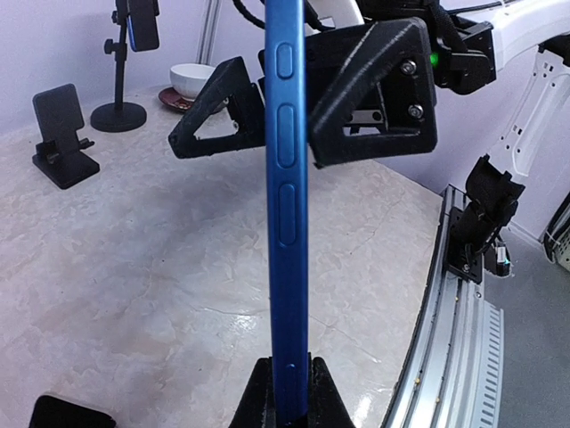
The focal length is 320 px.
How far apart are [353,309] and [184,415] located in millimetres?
203

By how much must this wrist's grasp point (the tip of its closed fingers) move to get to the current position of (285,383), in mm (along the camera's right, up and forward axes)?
(-1, 12, -30)

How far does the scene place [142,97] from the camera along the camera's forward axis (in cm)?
63.0

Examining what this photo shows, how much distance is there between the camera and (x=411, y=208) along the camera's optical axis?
528 millimetres

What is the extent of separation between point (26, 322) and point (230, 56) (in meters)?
0.793

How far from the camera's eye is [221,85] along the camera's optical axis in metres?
0.171

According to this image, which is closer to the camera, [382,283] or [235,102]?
[235,102]

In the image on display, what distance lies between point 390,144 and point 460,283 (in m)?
0.370

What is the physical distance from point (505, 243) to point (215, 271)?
50.3 centimetres

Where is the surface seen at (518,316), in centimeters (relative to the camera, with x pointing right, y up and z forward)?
(35.4, -15.4, 37.0)

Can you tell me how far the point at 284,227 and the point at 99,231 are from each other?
0.338 metres

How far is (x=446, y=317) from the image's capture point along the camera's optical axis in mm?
342

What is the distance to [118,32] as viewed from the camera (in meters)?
0.534

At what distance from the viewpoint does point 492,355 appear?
0.305 m

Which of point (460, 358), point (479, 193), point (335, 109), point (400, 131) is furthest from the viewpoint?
point (479, 193)

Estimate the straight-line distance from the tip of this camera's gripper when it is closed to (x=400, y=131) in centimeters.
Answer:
11.1

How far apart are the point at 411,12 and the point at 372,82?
13.9cm

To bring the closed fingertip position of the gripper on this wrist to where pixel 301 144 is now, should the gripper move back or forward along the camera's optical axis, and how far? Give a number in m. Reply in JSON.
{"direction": "back", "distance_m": 0.039}

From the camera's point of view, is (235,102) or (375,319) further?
(375,319)

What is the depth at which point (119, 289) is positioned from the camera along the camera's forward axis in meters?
0.273

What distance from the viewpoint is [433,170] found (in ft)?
2.193

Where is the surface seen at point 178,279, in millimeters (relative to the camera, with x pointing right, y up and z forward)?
(-108, -66, 302)

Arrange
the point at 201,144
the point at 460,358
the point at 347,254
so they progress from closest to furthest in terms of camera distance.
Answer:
the point at 201,144 < the point at 460,358 < the point at 347,254

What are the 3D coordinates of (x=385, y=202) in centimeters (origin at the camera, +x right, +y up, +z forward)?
(16.9, 2.0, 51.7)

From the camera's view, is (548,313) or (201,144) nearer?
(201,144)

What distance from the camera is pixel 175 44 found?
2.293ft

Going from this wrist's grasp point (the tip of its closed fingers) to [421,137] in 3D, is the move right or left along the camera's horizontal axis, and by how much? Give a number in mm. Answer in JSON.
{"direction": "right", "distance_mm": 62}
